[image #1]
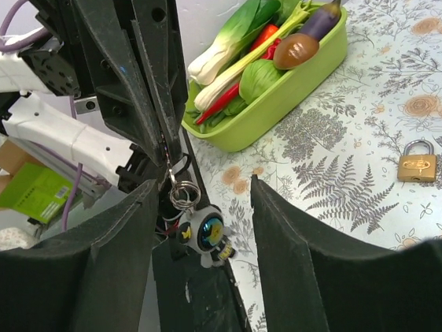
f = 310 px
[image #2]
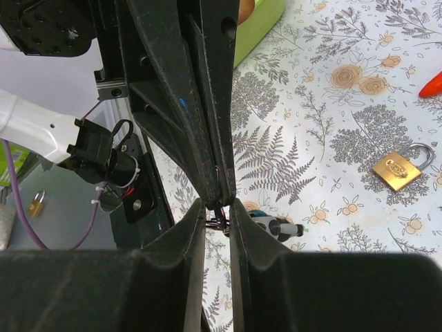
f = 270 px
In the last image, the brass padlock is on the right.
